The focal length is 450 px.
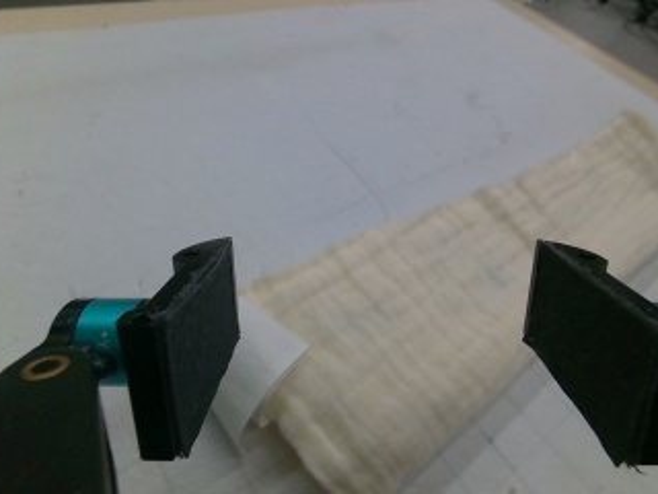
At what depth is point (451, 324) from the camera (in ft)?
0.55

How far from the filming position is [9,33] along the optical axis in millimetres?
270

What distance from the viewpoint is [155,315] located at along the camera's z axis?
0.07 metres

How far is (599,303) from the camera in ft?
0.26

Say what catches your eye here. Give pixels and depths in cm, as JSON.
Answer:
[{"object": "white tag", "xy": [258, 387], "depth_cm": 13.7}]

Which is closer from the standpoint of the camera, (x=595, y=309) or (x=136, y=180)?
(x=595, y=309)

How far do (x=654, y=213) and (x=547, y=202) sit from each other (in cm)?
8.3

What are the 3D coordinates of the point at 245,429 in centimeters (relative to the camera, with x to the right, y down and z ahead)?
(-2.6, 5.6, 13.8)

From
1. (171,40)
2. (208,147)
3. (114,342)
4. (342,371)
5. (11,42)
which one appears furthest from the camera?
(171,40)

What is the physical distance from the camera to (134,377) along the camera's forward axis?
69 millimetres

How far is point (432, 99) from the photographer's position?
1.033 feet

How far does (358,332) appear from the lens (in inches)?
6.16

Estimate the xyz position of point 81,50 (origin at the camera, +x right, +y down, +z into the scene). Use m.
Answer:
(-0.150, -0.119, 0.272)

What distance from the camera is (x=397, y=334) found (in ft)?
0.52

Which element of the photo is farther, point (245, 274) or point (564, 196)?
point (564, 196)

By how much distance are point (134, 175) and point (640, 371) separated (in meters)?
0.21

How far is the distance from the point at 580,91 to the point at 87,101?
1.228ft
